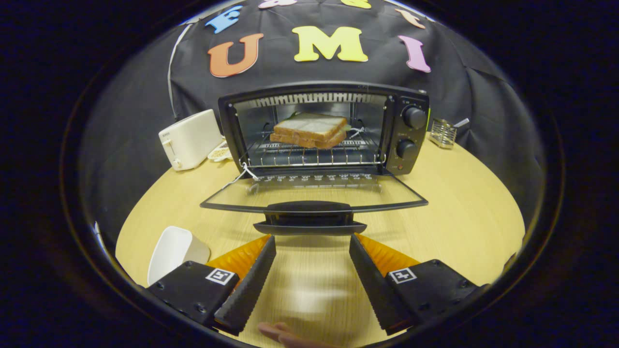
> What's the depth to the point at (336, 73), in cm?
Somewhere near 53.1 cm.
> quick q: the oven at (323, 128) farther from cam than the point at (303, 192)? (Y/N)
N
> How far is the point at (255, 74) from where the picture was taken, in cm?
Close to 52.6 cm.
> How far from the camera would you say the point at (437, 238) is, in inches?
About 6.5 in from the camera.
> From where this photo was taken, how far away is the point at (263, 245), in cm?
12.1 cm or so.
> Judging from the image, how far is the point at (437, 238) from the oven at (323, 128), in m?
It's about 0.259 m.
